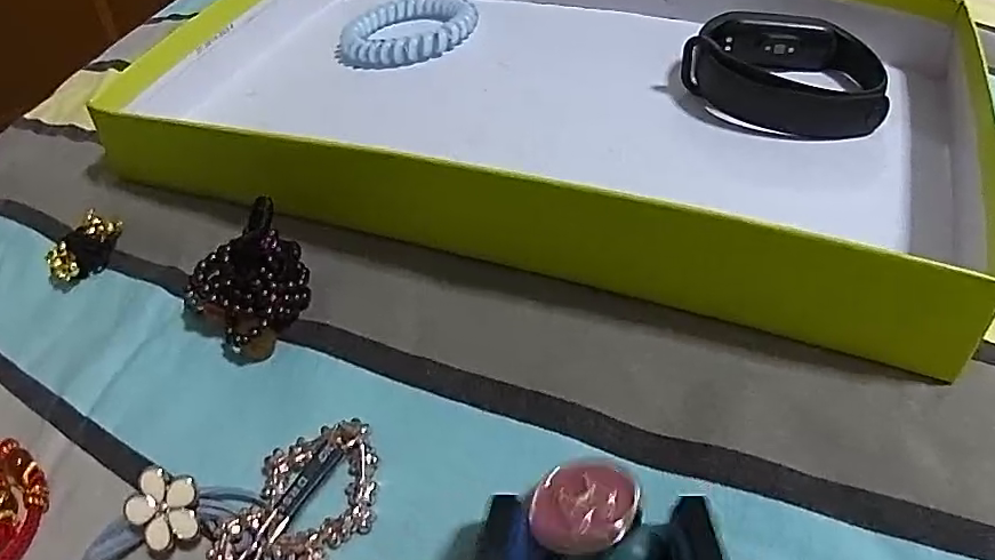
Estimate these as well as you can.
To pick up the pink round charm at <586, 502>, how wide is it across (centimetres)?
1.9 centimetres.
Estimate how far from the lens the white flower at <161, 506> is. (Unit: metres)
0.120 metres.
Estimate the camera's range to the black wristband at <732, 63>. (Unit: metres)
0.195 metres.
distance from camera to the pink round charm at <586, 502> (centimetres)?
11.7 centimetres.
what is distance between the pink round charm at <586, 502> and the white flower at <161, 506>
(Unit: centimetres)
8.6 centimetres.
